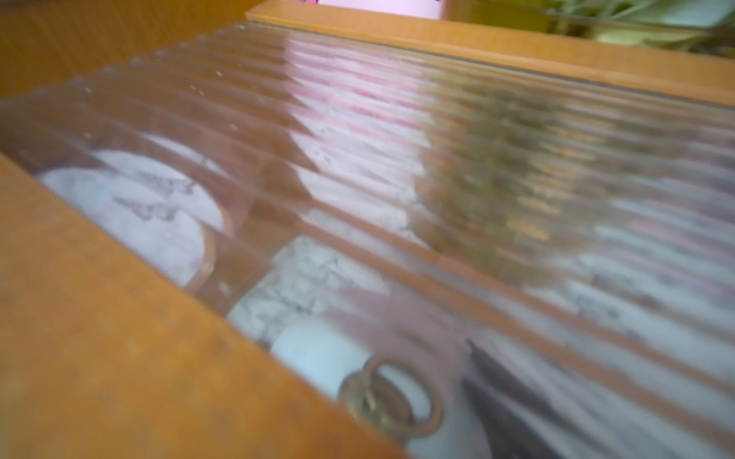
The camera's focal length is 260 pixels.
Of the surface at (193,21) and the surface at (492,243), the one farther from the camera is the surface at (193,21).
The camera sees the surface at (651,30) at a depth of 0.11 meters.
For the surface at (536,39) versus the surface at (647,358), the deeper object is the surface at (536,39).
The distance from the camera to the surface at (177,21) is 0.10 meters.
Along the camera's viewing axis, the surface at (368,363) is 0.03 meters out.
Straight-line distance, the surface at (492,243) to the surface at (193,21): 0.14 meters.
The estimated distance from the surface at (647,358) to the surface at (368,363) is 0.04 meters.
In the real scene, the surface at (651,30) and the surface at (177,21) are separated by 0.20 meters, point to point.
